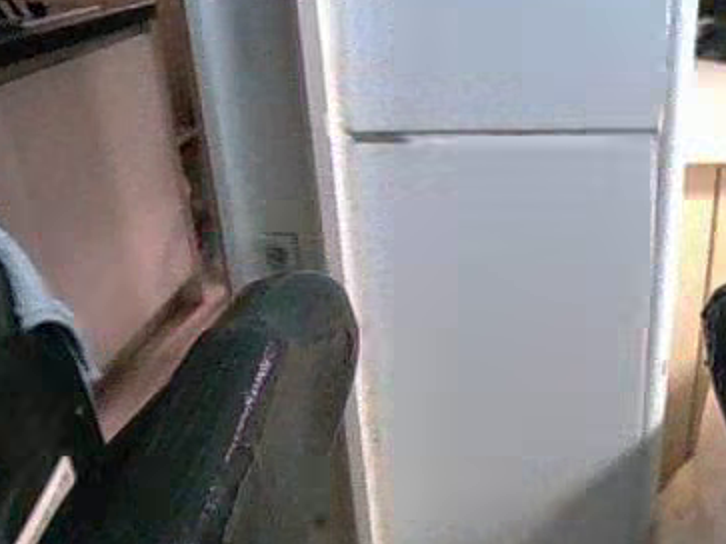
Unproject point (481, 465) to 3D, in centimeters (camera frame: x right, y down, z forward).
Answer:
(5.6, 9.0, 37.6)

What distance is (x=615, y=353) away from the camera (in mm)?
338

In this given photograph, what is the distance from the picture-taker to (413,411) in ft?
1.21

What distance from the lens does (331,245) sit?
0.33 metres

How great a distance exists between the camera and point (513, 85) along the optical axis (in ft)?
0.97

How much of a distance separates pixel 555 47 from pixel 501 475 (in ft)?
0.65

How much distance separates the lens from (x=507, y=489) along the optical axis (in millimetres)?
379

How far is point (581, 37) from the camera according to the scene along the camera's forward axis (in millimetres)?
282

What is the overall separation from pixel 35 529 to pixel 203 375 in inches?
8.49

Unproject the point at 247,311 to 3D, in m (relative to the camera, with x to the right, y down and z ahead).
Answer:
(-0.012, 0.004, 0.088)

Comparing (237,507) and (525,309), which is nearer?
(237,507)

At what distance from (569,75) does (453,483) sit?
0.652 ft

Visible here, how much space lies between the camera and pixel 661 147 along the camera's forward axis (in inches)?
11.64

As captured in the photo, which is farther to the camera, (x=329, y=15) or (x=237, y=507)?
(x=329, y=15)

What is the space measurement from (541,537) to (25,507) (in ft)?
0.77

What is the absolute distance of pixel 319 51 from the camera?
296 mm

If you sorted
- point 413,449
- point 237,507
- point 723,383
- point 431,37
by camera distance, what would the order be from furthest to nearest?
point 413,449
point 431,37
point 723,383
point 237,507

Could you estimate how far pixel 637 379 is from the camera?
1.120 feet

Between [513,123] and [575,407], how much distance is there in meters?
0.13

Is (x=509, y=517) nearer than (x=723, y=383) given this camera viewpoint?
No

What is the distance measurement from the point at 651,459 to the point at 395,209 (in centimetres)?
16.6

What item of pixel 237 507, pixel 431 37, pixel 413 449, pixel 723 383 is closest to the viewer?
pixel 237 507

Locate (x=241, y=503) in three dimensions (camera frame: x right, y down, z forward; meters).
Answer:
(-0.009, 0.018, 0.067)
